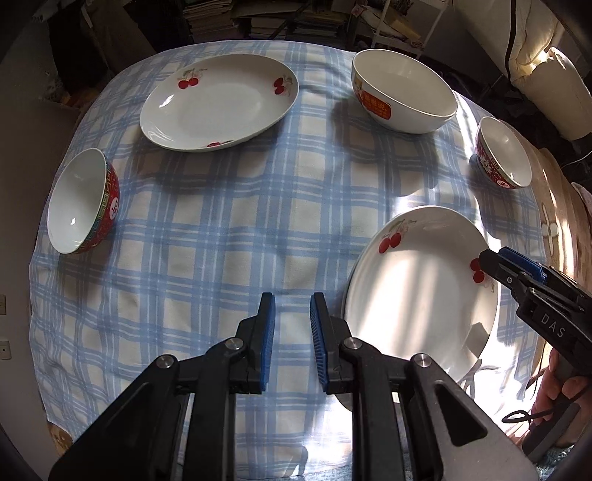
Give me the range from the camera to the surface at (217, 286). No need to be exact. 191 mm
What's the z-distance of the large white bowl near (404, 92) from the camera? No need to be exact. 240 mm
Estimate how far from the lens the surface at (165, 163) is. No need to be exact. 203 mm
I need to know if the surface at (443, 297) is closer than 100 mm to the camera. no
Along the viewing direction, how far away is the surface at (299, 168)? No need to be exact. 210 mm
